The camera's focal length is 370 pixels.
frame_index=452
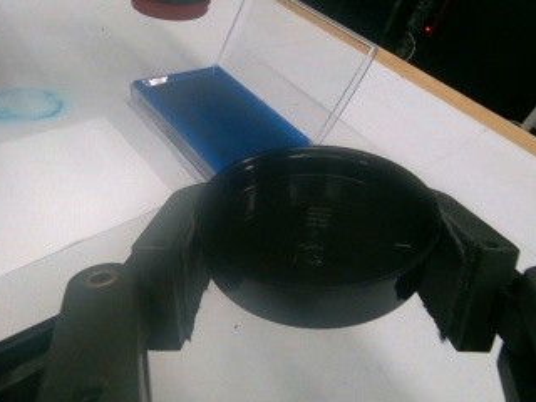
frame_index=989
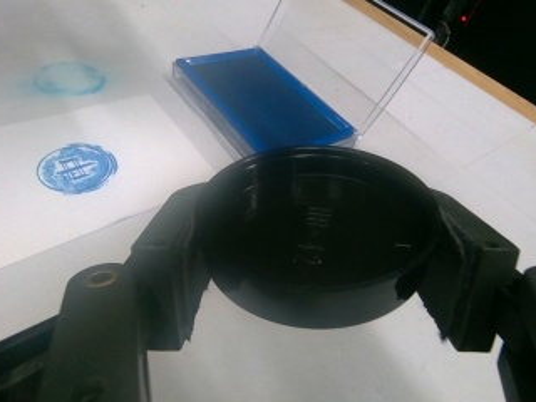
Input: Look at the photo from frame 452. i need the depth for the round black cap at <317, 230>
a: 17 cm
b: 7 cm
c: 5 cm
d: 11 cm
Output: d
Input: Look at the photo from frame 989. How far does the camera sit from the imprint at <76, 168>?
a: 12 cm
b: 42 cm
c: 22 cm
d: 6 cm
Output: c
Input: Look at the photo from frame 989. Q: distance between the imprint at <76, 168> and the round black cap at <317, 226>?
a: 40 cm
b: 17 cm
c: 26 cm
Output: b
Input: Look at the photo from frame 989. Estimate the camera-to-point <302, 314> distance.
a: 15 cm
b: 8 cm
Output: b
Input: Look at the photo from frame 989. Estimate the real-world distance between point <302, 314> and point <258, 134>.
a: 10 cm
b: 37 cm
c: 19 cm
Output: c
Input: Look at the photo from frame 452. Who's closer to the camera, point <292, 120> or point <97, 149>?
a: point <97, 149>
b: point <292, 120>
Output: a
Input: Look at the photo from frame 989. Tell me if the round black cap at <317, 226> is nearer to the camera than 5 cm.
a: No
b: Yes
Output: a
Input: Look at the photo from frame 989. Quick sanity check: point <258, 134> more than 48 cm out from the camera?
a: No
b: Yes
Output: a
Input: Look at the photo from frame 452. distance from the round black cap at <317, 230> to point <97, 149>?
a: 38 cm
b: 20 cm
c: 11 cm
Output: b
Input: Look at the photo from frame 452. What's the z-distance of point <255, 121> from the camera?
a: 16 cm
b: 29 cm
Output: b
